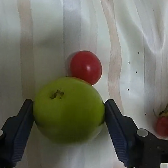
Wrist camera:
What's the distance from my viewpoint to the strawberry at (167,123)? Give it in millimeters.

Maybe 125 millimeters.

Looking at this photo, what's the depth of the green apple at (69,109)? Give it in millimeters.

Estimated at 95 millimeters.

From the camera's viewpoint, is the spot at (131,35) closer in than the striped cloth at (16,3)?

No.

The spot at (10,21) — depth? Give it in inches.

3.8 inches or so.

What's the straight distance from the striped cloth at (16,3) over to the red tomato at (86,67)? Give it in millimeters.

70 millimeters

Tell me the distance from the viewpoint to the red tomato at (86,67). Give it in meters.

Looks like 0.110 meters.

